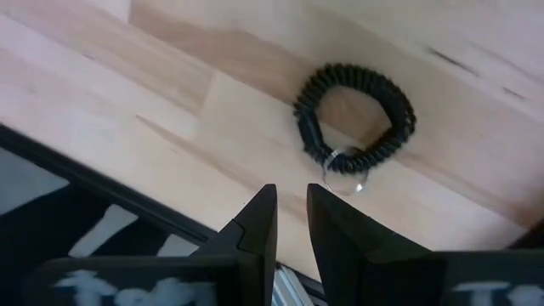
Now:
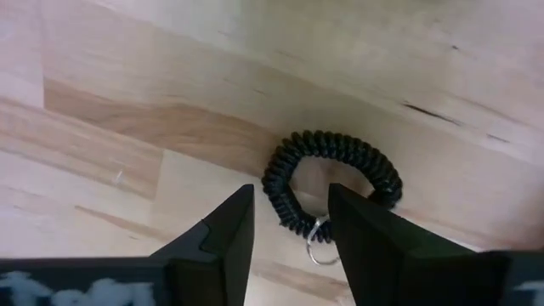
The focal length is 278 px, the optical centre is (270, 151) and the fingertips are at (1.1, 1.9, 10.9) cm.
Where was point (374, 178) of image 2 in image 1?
[391, 112]
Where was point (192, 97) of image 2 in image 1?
[247, 24]
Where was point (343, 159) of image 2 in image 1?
[367, 91]
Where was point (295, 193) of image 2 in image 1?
[319, 122]
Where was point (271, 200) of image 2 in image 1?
[298, 124]
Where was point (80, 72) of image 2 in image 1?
out of view
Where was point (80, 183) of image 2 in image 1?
[143, 94]
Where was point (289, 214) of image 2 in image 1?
[311, 142]
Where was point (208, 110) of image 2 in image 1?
[258, 37]
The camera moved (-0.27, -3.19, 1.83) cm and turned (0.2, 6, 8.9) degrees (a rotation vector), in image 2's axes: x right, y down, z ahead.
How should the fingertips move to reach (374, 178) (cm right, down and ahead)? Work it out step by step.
Match in image 1: (391, 112)
Lens distortion: small
Corrected for the turn = (391, 112) rotated by (-0.2, -6, -8.9) degrees = (351, 99)
Disparity in y = 99 − 178 = -79 px
Pixels from centre = 99 − 151 = -52 px
Depth = (focal length × move down − pixels from centre × move ahead) / disparity = (278 × (-3.19) − (-52) × 1.83) / (-79) = (-886.82 − (-95.16)) / (-79) = -791.66 / (-79) = 10.0 cm
Right of the camera = (x − centre x) × depth / focal length = (374 − 270) × 10.0 / 278 = 3.7 cm
Down from the camera = (y − centre y) × depth / focal length = (178 − 151) × 10.0 / 278 = 1.0 cm
Offset = (right, down, depth) − fingertips = (3.7, 1.0, 10.0) − (1.1, 1.9, 10.9) = (2.6, -0.9, -0.9) cm
If I closed now, would that point be between the fingertips? maybe
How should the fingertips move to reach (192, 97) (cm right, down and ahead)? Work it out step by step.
Match in image 1: (247, 24)
Lens distortion: small
Corrected for the turn = (247, 24) rotated by (-0.2, -6, -8.9) degrees = (198, 30)
Disparity in y = 30 − 97 = -67 px
Pixels from centre = 30 − 151 = -121 px
Depth = (focal length × move down − pixels from centre × move ahead) / disparity = (278 × (-3.19) − (-121) × 1.83) / (-67) = (-886.82 − (-221.43)) / (-67) = -665.39 / (-67) = 9.9 cm
Right of the camera = (x − centre x) × depth / focal length = (192 − 270) × 9.9 / 278 = -2.8 cm
Down from the camera = (y − centre y) × depth / focal length = (97 − 151) × 9.9 / 278 = -1.9 cm
Offset = (right, down, depth) − fingertips = (-2.8, -1.9, 9.9) − (1.1, 1.9, 10.9) = (-3.9, -3.8, -1.0) cm
If I closed now, would that point be between the fingertips? no
